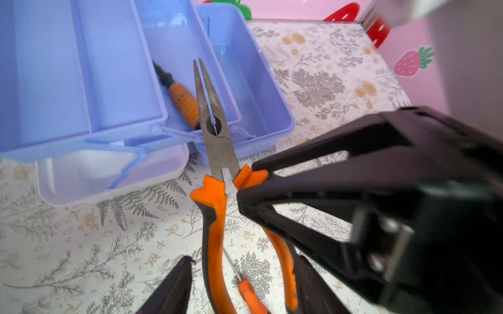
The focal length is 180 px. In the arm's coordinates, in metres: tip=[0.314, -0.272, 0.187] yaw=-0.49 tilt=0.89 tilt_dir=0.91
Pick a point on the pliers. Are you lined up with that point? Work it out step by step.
Pliers: pixel (208, 196)
Spot straight below the gripper: (217, 253)
Gap right in the image ≈ -0.021 m
Gap up in the image ≈ 0.034 m
Image right, in the arm's axes = (cos(yaw), sin(yaw)) = (cos(-0.49), sin(-0.49)) = (0.882, -0.471)
Image up, in the arm's axes = (-sin(yaw), cos(yaw)) = (0.471, 0.882)
Move = gap right * image right + gap up * image up = -0.021 * (0.882, -0.471) + 0.034 * (0.471, 0.882) = (-0.003, 0.040) m
New position = tip + move = (0.314, -0.272) + (-0.003, 0.040) = (0.311, -0.232) m
Distance to move = sqrt((-0.003)^2 + 0.040^2) = 0.040 m
Lined up (within 0.02 m)? 0.040 >= 0.02, so no
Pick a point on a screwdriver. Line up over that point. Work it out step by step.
Screwdriver: pixel (247, 290)
Spot straight below the gripper: (217, 253)
Gap right in the image ≈ 0.042 m
Gap up in the image ≈ -0.043 m
Image right, in the arm's axes = (cos(yaw), sin(yaw)) = (cos(-0.49), sin(-0.49)) = (0.882, -0.471)
Image up, in the arm's axes = (-sin(yaw), cos(yaw)) = (0.471, 0.882)
Move = gap right * image right + gap up * image up = 0.042 * (0.882, -0.471) + (-0.043) * (0.471, 0.882) = (0.017, -0.058) m
New position = tip + move = (0.314, -0.272) + (0.017, -0.058) = (0.331, -0.330) m
Distance to move = sqrt(0.017^2 + (-0.058)^2) = 0.060 m
Lined up before the move (within 0.02 m)? 0.060 >= 0.02, so no
